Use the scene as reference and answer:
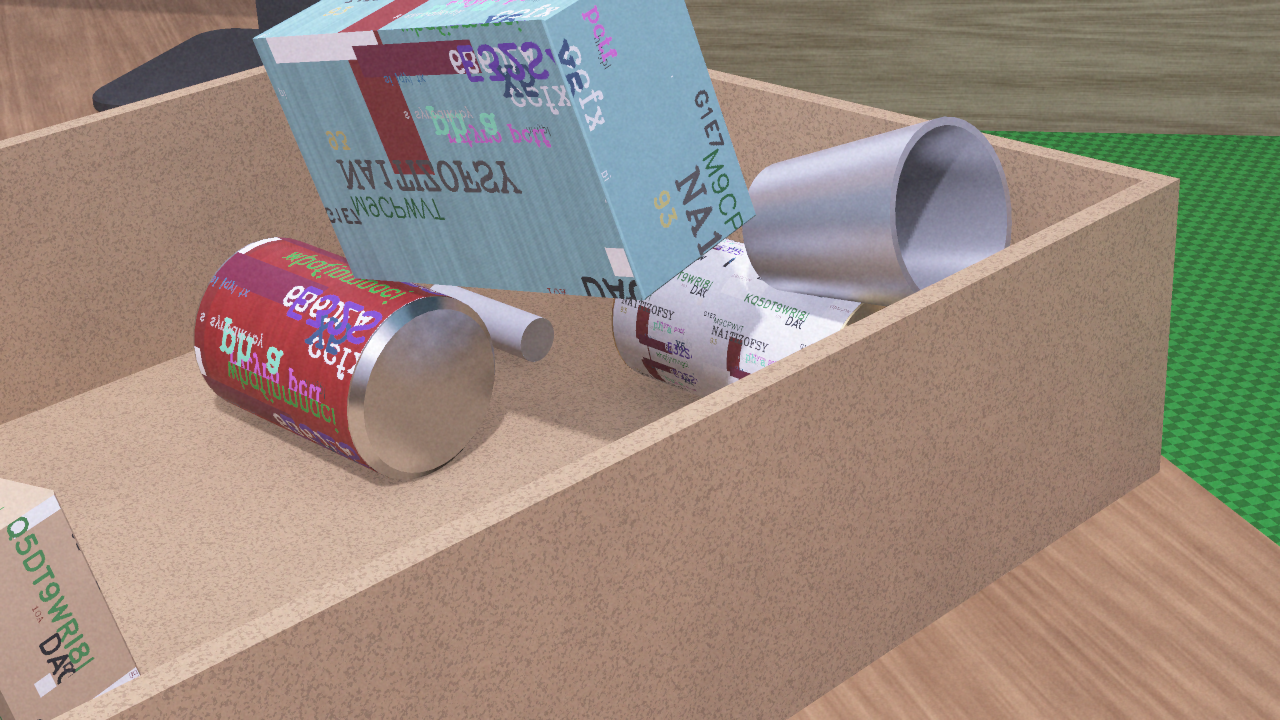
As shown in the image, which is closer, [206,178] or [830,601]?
[830,601]

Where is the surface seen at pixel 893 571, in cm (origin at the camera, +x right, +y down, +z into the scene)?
(8.4, 7.0, 68.3)

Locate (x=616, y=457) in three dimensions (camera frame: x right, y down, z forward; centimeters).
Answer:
(-0.6, 2.7, 57.0)

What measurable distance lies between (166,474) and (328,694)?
0.339 metres

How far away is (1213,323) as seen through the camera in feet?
7.966

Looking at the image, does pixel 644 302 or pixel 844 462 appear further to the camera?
pixel 644 302

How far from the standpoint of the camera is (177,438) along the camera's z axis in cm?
85.8

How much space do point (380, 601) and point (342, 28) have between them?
0.288 meters

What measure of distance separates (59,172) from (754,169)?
29.3cm

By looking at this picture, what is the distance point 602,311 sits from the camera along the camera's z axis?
961 mm

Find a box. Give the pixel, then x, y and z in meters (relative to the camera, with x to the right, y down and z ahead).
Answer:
[511,140], at (-0.043, -0.074, 0.699)

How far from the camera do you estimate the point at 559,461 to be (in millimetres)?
825

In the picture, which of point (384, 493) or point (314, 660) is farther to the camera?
point (384, 493)

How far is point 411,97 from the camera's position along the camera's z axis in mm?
725

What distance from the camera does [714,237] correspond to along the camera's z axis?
2.352 ft

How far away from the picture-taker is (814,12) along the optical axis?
121.12 inches

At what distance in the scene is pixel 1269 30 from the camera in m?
2.964

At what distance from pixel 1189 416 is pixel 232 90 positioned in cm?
151.5
